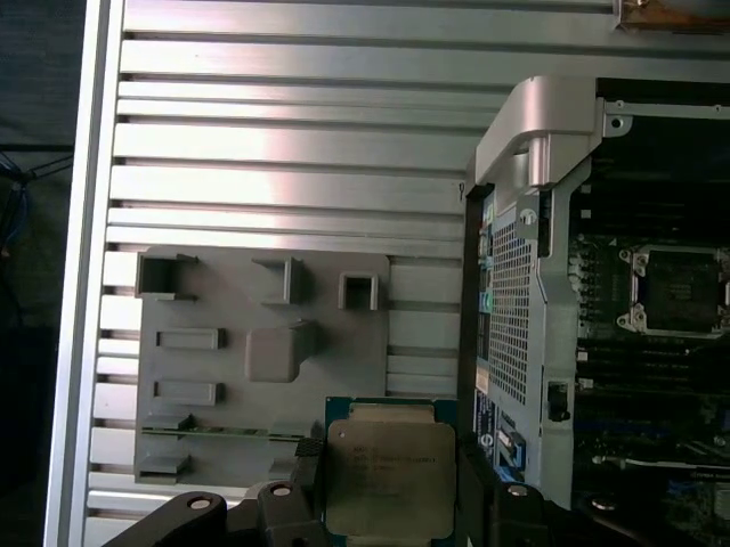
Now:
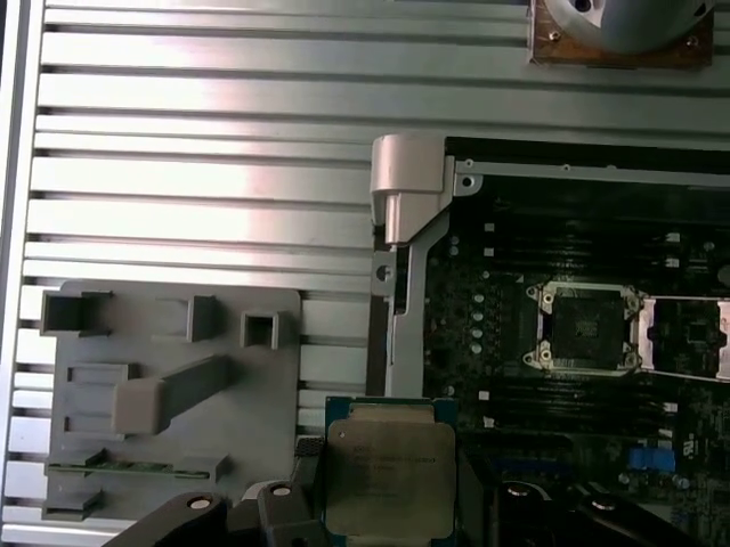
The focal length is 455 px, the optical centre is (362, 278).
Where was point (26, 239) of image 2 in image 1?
[109, 205]
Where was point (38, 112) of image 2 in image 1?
[120, 78]
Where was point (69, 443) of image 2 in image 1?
[156, 409]
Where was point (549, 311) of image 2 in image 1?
[642, 274]
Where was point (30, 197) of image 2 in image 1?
[113, 163]
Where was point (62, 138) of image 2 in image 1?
[144, 104]
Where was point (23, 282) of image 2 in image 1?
[106, 248]
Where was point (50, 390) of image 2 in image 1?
[135, 356]
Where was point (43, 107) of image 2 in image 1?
[125, 74]
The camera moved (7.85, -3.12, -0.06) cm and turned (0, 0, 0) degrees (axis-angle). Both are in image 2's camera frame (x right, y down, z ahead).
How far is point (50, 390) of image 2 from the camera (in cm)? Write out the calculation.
Match in image 1: (135, 356)
Lens distortion: small
Corrected for the turn = (135, 356) rotated by (0, 0, 0) degrees = (135, 356)
Disparity in x = 135 - 50 = 85 px
Pixels from centre = 135 - 362 = -227 px
Depth = (focal length * move right - pixels from centre * move ahead) / disparity = (455 * 7.85 - (-227) * (-0.06)) / 85 = (3571.75 - 13.62) / 85 = 3558.13 / 85 = 41.9 cm
